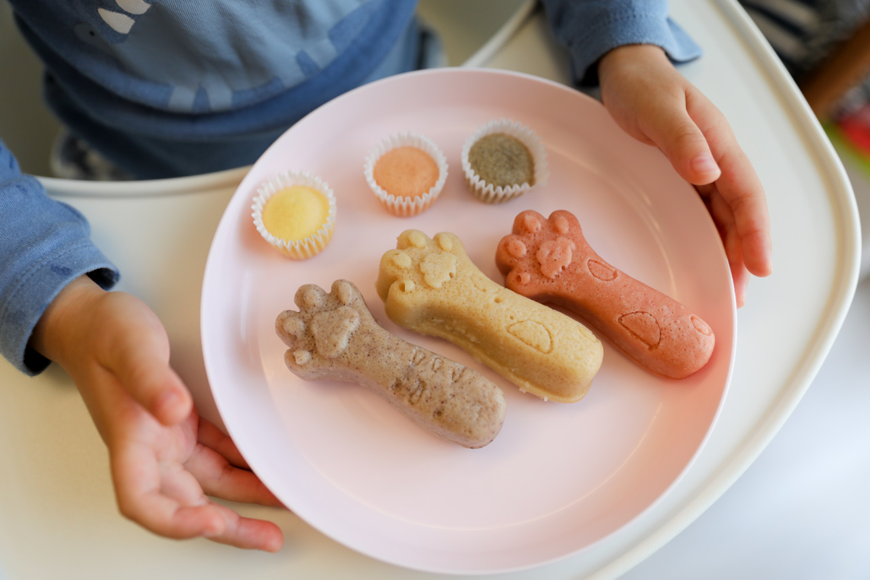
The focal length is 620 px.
real length of the bone-shaped snack located at column 388, row 365? Roughly is fine. -> I make the bone-shaped snack located at column 388, row 365 about 0.08 m.
Width of the mini cupcake located at column 295, row 214 greater than 0.05 m? Reply YES or NO. -> NO
If you measured the yellow bone-shaped snack located at column 486, row 318 with a tape, what would you get along its longest side? Roughly is fine. -> Roughly 0.09 m at its longest.
Longest side of the orange bone-shaped snack located at column 602, row 295 — how long? Roughly is fine. -> About 0.09 m, I think.
